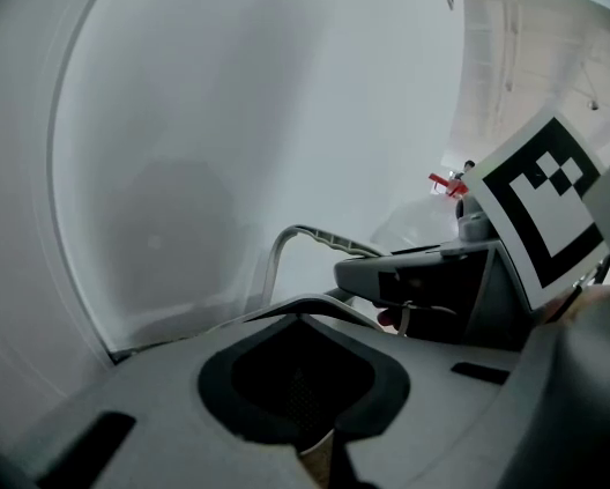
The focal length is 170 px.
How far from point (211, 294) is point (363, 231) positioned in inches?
15.26

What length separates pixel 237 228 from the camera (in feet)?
0.690

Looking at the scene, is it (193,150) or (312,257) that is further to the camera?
(312,257)

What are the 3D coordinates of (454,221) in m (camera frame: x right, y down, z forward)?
(0.343, -0.046, 0.331)

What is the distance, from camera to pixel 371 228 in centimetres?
48.5

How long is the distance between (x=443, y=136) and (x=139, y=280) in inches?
43.05

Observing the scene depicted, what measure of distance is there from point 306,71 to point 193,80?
0.135 meters

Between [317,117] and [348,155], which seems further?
[348,155]

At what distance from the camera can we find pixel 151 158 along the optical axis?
11.1cm

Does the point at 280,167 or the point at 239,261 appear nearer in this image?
the point at 280,167

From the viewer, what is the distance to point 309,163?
232 millimetres

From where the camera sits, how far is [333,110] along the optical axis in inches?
8.25

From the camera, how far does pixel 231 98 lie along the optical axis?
5.03 inches

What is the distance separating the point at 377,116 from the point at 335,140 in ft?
0.427

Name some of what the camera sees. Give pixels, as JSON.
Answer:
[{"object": "handle", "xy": [322, 238]}]

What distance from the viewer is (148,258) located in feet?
0.490

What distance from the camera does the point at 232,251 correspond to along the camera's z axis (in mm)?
224

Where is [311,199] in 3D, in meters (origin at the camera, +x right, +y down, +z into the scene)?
(0.011, -0.072, 0.272)
